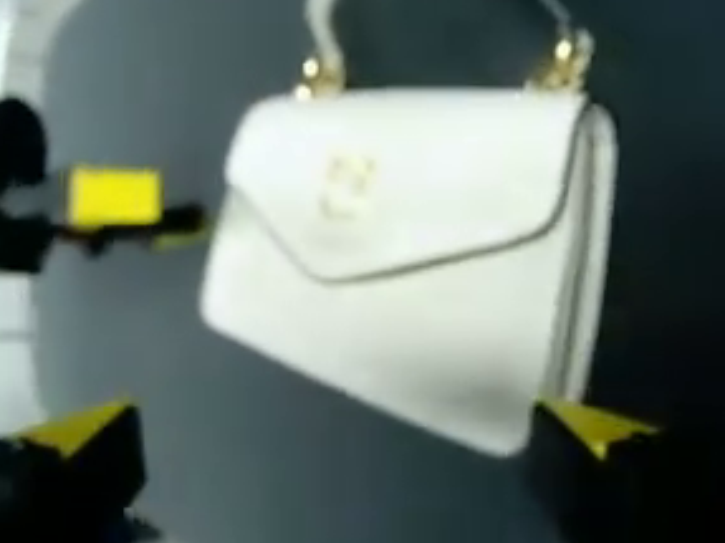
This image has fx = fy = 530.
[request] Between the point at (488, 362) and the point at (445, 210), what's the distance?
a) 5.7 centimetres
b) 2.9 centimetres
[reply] a)
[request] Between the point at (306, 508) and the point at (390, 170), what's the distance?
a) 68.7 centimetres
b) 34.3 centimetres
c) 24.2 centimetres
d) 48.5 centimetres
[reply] c)
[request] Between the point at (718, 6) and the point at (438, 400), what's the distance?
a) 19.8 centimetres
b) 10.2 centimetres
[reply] a)
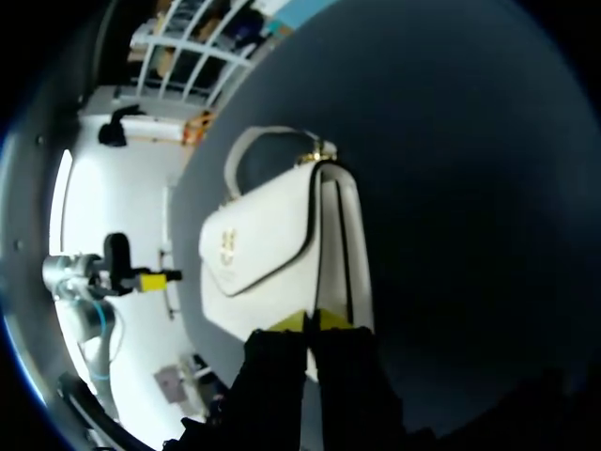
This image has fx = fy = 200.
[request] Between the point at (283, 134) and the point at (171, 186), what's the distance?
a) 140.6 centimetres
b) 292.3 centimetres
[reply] b)
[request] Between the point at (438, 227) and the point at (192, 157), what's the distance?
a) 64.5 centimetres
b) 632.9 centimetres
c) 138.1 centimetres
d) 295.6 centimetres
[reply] a)
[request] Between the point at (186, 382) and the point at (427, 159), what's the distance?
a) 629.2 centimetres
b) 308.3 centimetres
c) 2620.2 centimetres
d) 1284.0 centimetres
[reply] b)
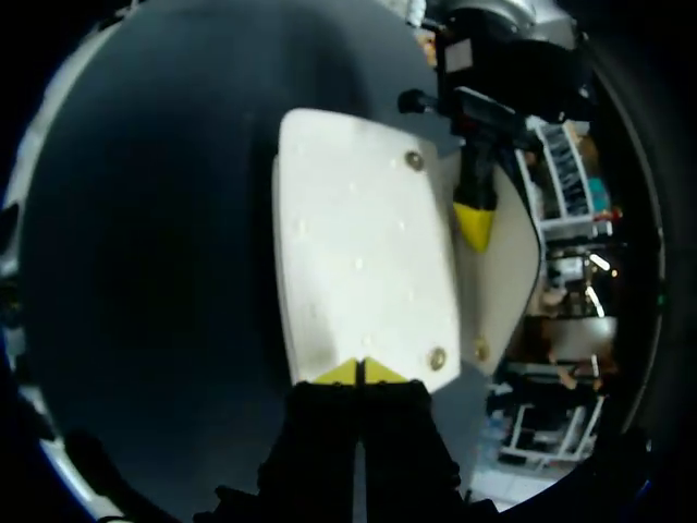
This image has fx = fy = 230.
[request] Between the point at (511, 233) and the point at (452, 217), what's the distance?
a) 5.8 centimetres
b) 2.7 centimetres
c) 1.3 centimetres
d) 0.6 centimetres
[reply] a)
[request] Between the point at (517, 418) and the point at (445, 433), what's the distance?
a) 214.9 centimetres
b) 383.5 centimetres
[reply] b)
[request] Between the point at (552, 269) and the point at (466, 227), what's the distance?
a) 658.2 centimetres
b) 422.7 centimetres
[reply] b)
